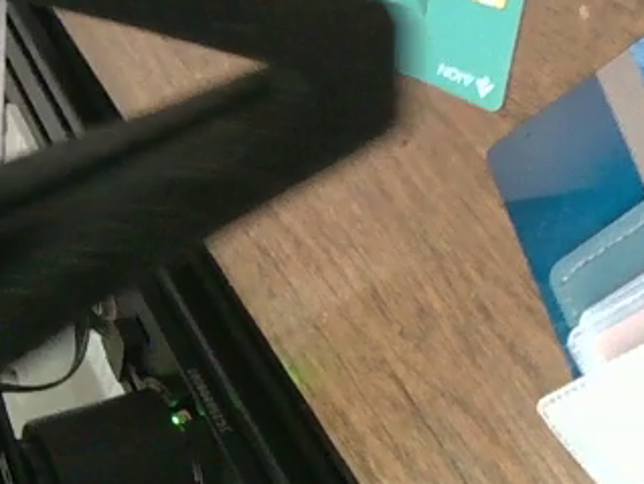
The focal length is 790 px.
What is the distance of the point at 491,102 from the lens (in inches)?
6.93

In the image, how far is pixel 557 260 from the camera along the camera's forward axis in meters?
0.17

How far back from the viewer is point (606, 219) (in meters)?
0.15

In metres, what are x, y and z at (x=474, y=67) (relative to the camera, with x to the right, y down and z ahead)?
(0.035, -0.040, 0.179)

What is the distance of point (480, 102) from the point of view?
17.9 cm

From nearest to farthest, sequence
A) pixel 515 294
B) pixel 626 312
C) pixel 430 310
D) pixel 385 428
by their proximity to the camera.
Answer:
pixel 626 312 < pixel 515 294 < pixel 430 310 < pixel 385 428

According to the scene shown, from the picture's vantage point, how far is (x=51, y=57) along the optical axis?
453 mm

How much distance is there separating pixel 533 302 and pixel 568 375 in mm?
18

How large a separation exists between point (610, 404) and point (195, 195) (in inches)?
3.42

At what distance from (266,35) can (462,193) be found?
114 millimetres

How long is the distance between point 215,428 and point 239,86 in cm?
24.5

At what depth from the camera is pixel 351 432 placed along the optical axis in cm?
25.3

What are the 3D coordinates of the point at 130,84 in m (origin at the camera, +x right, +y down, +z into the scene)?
(-0.082, -0.069, 0.355)

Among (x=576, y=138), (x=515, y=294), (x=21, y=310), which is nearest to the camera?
(x=21, y=310)

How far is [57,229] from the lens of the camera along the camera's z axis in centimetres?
8.7

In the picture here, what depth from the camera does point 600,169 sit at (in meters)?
0.15

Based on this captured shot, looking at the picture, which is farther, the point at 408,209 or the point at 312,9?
the point at 408,209

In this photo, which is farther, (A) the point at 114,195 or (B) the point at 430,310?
(B) the point at 430,310

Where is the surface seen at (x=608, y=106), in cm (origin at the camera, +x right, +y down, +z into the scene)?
(5.6, -2.7, 15.0)

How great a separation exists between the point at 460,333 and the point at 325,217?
2.52 inches

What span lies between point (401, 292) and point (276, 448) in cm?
10.8

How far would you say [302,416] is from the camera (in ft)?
0.94
